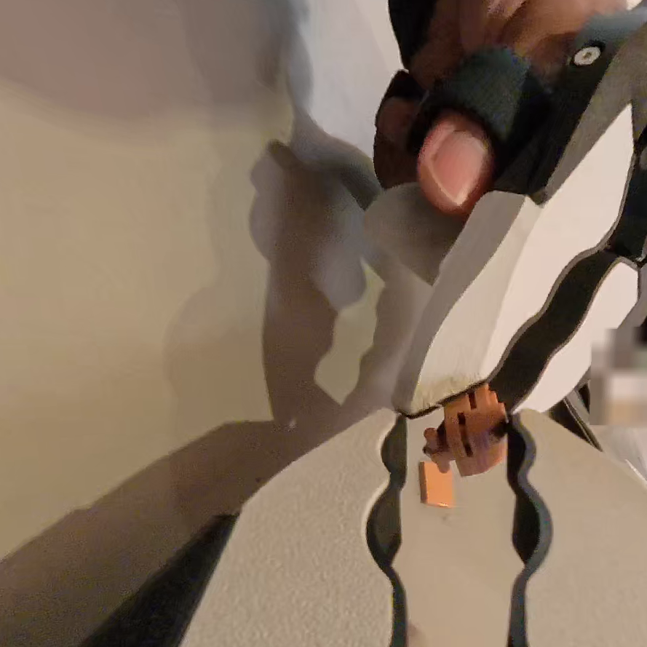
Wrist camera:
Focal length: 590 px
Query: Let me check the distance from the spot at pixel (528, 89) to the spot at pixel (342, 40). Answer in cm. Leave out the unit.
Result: 15.6
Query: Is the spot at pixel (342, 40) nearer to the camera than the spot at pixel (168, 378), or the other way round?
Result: spot at pixel (168, 378)
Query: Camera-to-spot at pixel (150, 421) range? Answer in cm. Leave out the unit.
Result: 15.0
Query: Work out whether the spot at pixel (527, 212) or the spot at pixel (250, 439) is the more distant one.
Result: spot at pixel (250, 439)
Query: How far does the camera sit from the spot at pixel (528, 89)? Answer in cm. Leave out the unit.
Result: 15.2
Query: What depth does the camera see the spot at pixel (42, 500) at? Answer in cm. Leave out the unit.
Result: 12.7
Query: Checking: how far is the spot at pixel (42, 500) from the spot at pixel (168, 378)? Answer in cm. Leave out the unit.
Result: 4.2
